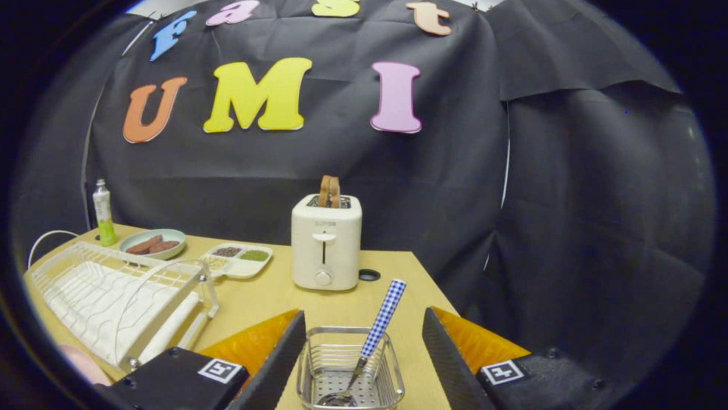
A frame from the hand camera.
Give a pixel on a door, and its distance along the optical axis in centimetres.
There isn't a door in this view.
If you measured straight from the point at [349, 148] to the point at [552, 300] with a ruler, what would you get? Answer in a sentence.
Measured point to point, the point at [349, 148] and the point at [552, 300] are 82.2 centimeters apart.
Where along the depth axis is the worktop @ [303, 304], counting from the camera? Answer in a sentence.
From the viewpoint of this photo, the worktop @ [303, 304] is 35.0 centimeters away.
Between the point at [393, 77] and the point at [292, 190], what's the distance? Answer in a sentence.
The estimated distance from the point at [292, 190] to the point at [393, 77] is 55.2 centimeters.
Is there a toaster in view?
yes
